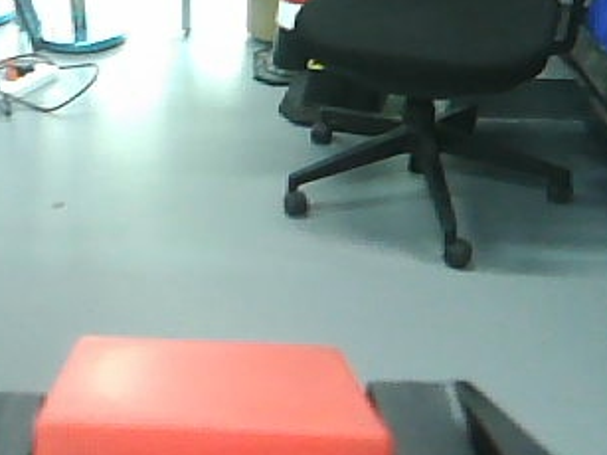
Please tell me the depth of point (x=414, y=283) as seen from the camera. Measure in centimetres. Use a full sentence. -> The distance from the camera to point (x=414, y=283) is 191.4 centimetres.
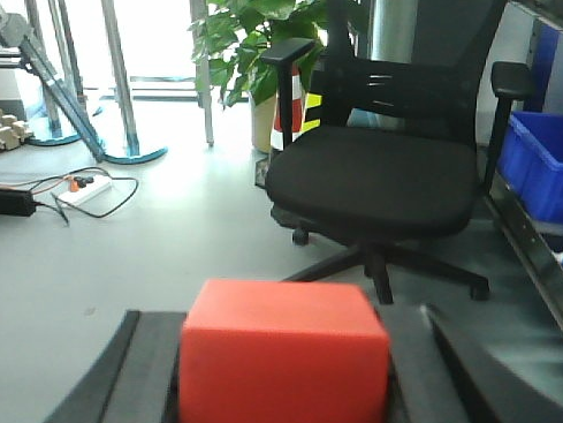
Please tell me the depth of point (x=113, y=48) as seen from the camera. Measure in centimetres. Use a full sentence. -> The distance from the camera to point (x=113, y=48) is 218.3 centimetres.
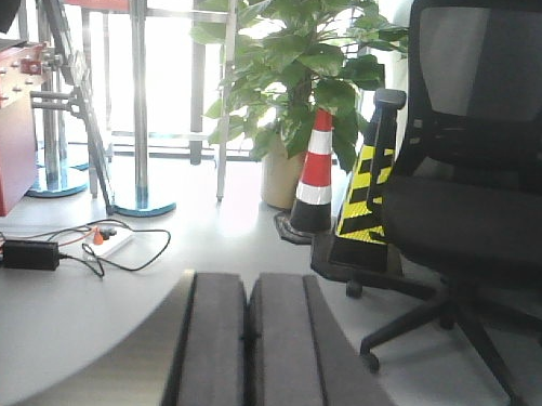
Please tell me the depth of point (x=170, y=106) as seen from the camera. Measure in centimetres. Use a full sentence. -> The distance from the camera to point (x=170, y=106) is 276.3 centimetres.
